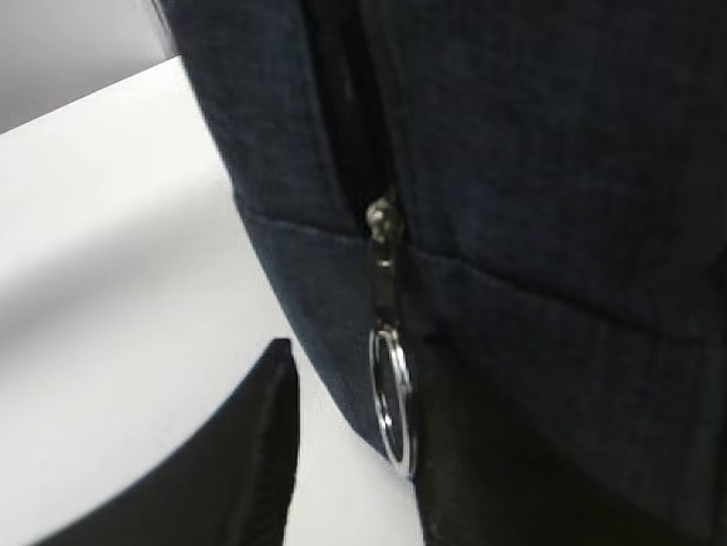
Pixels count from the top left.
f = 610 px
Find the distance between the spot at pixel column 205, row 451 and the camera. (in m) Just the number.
0.079
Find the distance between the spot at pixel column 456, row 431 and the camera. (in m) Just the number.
0.085
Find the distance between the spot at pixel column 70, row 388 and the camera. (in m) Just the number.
0.258
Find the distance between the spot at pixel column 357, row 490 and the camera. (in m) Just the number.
0.182
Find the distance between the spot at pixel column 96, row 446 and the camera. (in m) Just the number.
0.228
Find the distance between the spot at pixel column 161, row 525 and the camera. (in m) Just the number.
0.064
